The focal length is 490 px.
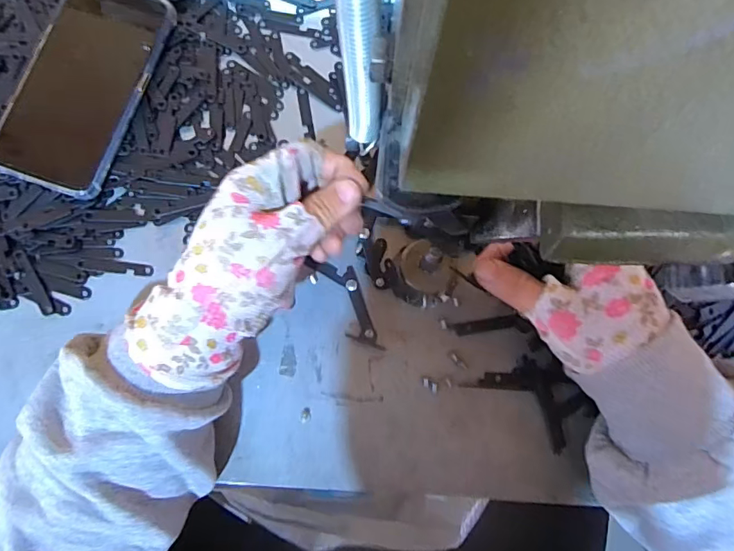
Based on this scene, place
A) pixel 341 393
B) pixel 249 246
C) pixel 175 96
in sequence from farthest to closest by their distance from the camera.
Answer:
pixel 175 96 → pixel 341 393 → pixel 249 246

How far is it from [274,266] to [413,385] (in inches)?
5.62

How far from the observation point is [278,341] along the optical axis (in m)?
0.345

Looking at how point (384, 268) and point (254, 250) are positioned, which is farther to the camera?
point (384, 268)

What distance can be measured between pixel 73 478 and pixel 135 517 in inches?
1.51

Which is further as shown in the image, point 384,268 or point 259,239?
point 384,268

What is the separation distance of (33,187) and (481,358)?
1.121 feet

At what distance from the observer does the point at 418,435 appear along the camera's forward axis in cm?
33.3

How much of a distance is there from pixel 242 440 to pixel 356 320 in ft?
0.362

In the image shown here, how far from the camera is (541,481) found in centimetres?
32.9

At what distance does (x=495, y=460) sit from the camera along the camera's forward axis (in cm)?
33.3

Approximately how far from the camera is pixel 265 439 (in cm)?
32.9

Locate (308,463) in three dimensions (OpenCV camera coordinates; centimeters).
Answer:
(-3.9, 12.5, 32.9)

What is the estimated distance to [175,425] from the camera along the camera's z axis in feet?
0.830

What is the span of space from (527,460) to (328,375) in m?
0.146

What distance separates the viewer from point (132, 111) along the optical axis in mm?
366

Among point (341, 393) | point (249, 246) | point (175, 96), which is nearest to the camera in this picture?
point (249, 246)

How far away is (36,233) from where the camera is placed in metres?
0.349

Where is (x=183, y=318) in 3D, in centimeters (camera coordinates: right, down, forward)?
(-9.3, 2.2, 24.9)

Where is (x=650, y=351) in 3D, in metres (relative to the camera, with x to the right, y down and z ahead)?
(0.141, 0.038, 0.246)

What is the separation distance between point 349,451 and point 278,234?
0.163 meters

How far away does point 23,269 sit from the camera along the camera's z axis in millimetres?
346

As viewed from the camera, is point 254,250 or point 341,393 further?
point 341,393
